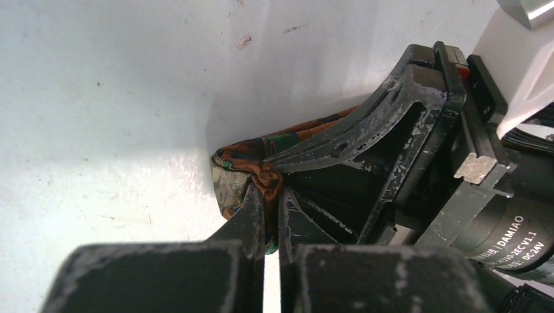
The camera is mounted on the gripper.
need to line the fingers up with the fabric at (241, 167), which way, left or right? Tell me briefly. I'd say left.
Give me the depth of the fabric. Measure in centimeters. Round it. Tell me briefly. The fabric sits about 15 cm away.
